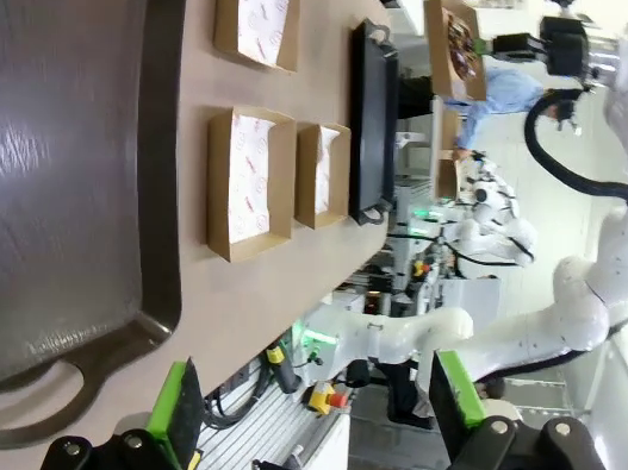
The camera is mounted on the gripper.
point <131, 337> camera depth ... 30.7 centimetres
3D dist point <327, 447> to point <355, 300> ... 152.7 centimetres
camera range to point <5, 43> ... 18.8 centimetres
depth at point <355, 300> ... 264.1 centimetres
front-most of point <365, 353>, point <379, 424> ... Point <365, 353>
